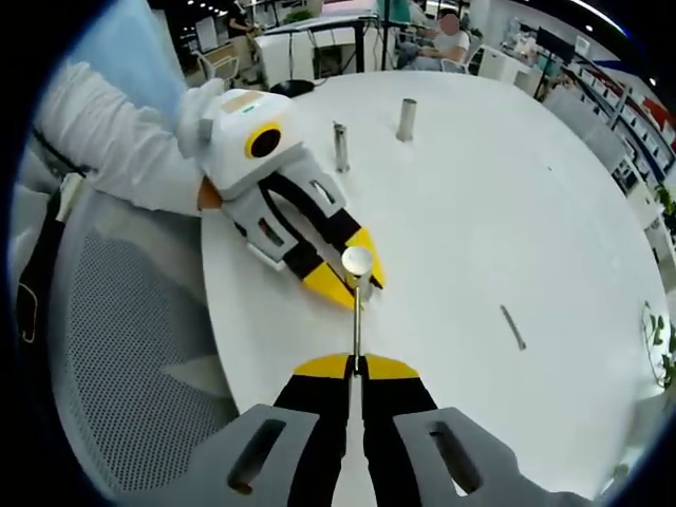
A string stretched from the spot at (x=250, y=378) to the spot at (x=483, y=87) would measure 90.0 centimetres.
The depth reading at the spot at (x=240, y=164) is 11.6 centimetres.
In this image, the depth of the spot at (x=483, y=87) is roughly 47.0 centimetres.
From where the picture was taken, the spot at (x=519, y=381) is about 14.4 centimetres away.
